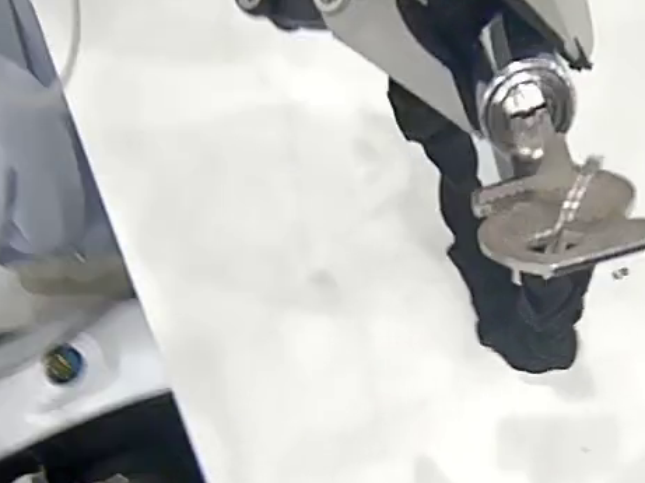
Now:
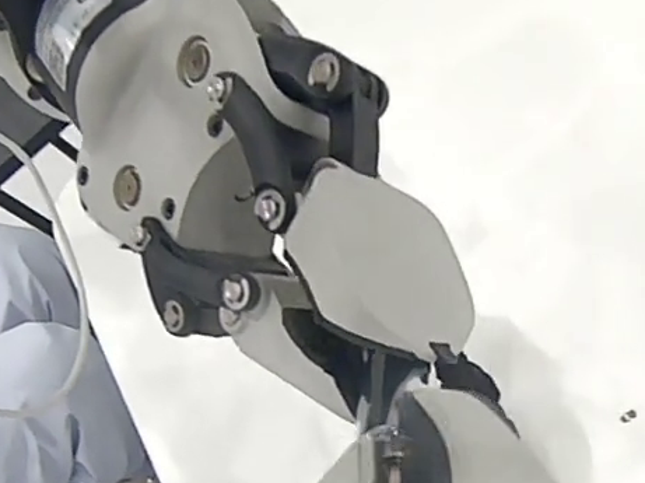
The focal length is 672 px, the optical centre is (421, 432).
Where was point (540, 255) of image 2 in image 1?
hidden
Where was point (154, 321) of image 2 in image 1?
[127, 72]
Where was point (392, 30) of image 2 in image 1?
out of view
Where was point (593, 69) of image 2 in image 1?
out of view
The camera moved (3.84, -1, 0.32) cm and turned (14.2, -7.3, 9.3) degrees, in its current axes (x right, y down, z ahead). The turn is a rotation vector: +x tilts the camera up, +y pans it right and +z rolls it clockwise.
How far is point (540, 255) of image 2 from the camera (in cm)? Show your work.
Match in image 1: hidden, so can't triangulate
Estimated depth ≈ 42.9 cm
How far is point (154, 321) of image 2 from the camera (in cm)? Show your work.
Match in image 1: (127, 72)
Lens distortion: too large to triangulate
Estimated depth ≈ 52.1 cm
